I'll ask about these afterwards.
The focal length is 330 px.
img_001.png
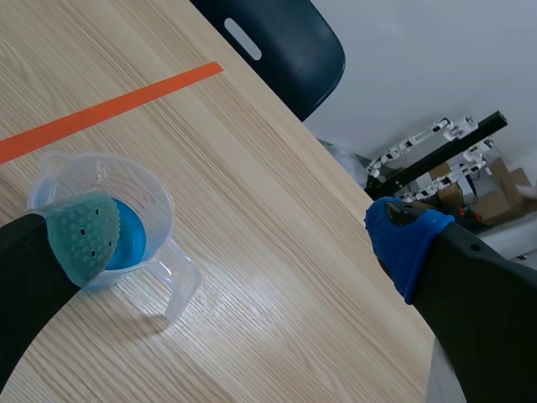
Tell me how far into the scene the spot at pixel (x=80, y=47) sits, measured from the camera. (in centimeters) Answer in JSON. {"result_cm": 38.2}
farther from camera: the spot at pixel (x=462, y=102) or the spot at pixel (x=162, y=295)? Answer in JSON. {"result": "spot at pixel (x=462, y=102)"}
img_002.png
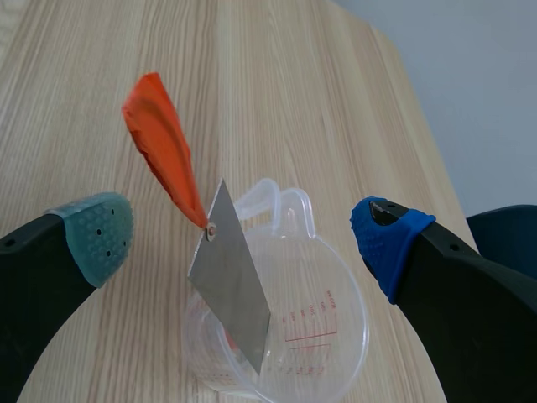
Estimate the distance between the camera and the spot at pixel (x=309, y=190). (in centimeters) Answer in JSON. {"result_cm": 34.0}
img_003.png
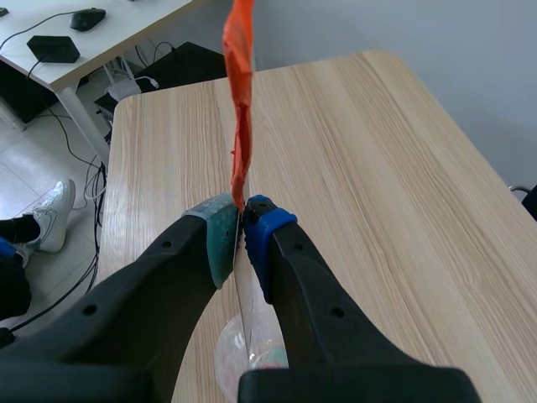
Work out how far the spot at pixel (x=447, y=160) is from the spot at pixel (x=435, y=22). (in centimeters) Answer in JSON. {"result_cm": 50.2}
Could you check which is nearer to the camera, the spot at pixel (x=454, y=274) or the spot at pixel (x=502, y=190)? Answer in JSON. {"result": "spot at pixel (x=454, y=274)"}
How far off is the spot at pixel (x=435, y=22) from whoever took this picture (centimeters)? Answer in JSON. {"result_cm": 81.5}
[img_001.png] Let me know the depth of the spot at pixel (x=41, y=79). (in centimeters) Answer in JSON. {"result_cm": 33.7}
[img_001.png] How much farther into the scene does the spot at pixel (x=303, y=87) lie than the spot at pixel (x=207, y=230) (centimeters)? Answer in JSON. {"result_cm": 26.6}
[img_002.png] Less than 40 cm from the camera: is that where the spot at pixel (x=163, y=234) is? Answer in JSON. {"result": true}
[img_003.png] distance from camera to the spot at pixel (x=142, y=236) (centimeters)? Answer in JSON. {"result_cm": 47.6}
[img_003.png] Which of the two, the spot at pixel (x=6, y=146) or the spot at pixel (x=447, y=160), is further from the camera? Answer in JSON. {"result": "spot at pixel (x=6, y=146)"}
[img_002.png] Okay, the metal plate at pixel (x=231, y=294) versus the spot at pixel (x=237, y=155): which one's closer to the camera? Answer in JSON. {"result": "metal plate at pixel (x=231, y=294)"}
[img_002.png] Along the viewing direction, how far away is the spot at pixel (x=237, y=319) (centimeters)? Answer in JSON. {"result_cm": 16.4}
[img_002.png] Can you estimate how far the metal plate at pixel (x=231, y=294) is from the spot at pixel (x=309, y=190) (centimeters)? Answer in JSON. {"result_cm": 20.6}
